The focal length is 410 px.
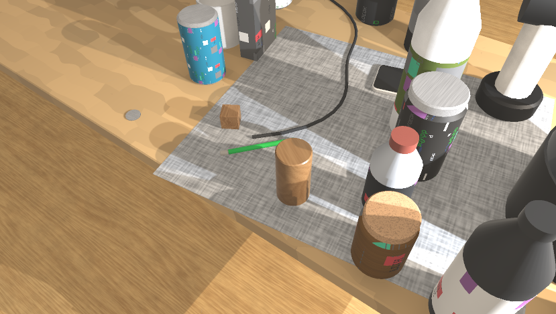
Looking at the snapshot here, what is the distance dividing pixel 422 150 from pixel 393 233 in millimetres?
154

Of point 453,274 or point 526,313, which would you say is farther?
point 526,313

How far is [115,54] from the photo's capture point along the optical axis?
0.79m

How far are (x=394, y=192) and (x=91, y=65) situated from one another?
61.1cm

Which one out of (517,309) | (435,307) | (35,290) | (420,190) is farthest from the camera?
(35,290)

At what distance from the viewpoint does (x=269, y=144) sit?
0.62 m

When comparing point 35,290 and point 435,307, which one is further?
point 35,290

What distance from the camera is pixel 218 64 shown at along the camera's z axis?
2.305ft

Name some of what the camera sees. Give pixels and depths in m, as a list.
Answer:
- cylinder [293, 171]: 0.497 m
- coin [133, 114]: 0.677 m
- jar [385, 234]: 0.417 m
- block [230, 116]: 0.633 m

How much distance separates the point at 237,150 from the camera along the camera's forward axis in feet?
2.02

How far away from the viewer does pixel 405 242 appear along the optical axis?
424 mm

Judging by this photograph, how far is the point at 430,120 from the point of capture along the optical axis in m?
0.49

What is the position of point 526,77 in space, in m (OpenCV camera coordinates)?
(0.366, -0.118, 0.605)

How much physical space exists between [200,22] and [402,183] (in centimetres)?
39.2

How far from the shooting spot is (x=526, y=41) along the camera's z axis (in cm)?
57.5

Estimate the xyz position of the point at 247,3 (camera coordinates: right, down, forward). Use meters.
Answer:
(-0.050, -0.256, 0.679)

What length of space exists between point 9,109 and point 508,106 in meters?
1.69

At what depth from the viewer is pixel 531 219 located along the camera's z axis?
308 millimetres
